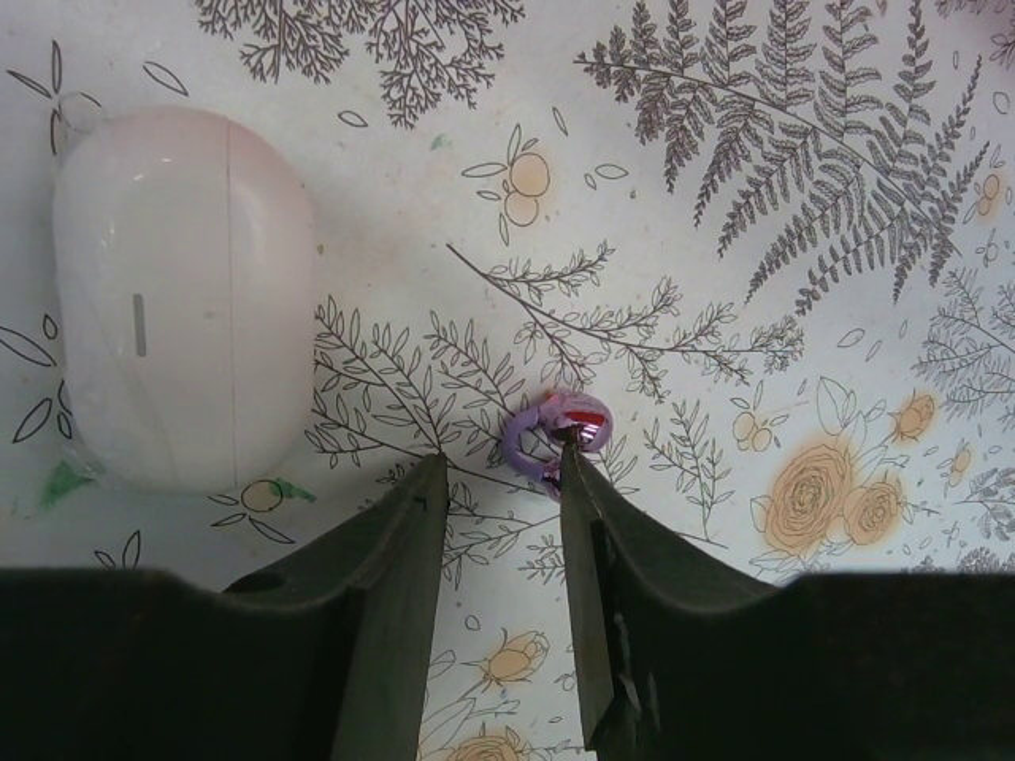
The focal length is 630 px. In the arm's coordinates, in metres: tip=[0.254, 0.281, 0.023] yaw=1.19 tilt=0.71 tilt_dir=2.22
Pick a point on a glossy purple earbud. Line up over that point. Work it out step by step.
Glossy purple earbud: pixel (568, 416)
Spot straight below the gripper: (486, 452)
Error right in the image ~ 0.020 m
Error up in the image ~ 0.010 m
Image right, in the arm's axes = (cos(yaw), sin(yaw)) = (cos(1.19), sin(1.19)) = (0.372, 0.928)
Image up, in the arm's axes = (-sin(yaw), cos(yaw)) = (-0.928, 0.372)
Move = error right * image right + error up * image up = 0.020 * (0.372, 0.928) + 0.010 * (-0.928, 0.372) = (-0.002, 0.022) m
New position = tip + move = (0.254, 0.281) + (-0.002, 0.022) = (0.252, 0.303) m
Distance to move = sqrt((-0.002)**2 + 0.022**2) = 0.022 m
Lined up before the move (within 0.02 m)? 0.022 >= 0.02, so no
